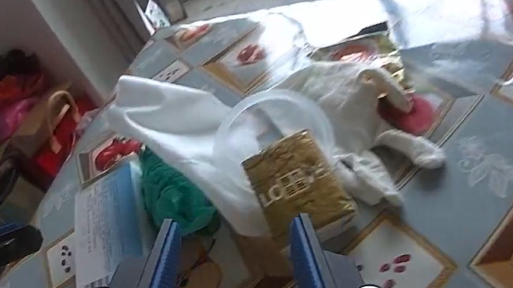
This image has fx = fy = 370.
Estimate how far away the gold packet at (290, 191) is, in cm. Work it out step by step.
True span ≈ 5.0 cm
Opposite edges: (260, 206), (333, 171)
Span in the image = √((333 - 260)² + (206 - 171)²) = 81 px
Distance = focal length × true span / span in the image = 370 × 5.0 / 81 = 22.8 cm
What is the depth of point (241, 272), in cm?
24.1
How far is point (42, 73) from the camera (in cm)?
128.9
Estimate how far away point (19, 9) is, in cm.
113.9
